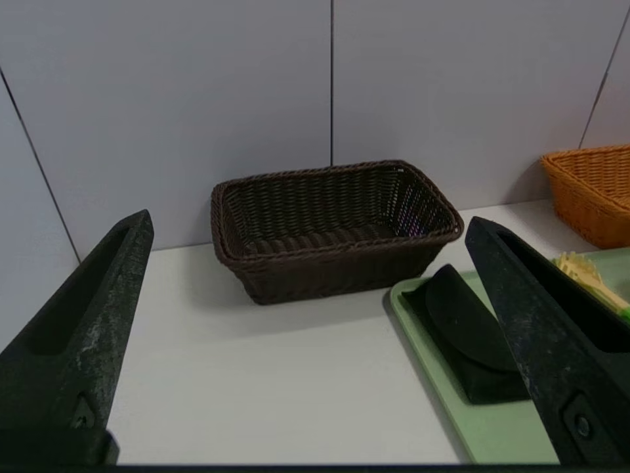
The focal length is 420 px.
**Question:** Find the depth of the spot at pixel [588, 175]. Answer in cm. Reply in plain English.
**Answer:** Looking through the camera, the spot at pixel [588, 175] is about 71.3 centimetres away.

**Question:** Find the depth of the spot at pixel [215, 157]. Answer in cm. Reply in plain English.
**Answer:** Looking through the camera, the spot at pixel [215, 157] is about 58.8 centimetres away.

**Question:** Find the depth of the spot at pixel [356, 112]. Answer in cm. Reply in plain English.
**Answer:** Looking through the camera, the spot at pixel [356, 112] is about 59.5 centimetres away.

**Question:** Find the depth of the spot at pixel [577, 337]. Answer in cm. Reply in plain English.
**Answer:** Looking through the camera, the spot at pixel [577, 337] is about 8.1 centimetres away.

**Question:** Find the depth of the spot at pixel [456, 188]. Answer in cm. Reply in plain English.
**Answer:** Looking through the camera, the spot at pixel [456, 188] is about 70.4 centimetres away.

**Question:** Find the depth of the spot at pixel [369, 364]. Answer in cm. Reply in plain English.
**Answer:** Looking through the camera, the spot at pixel [369, 364] is about 47.2 centimetres away.

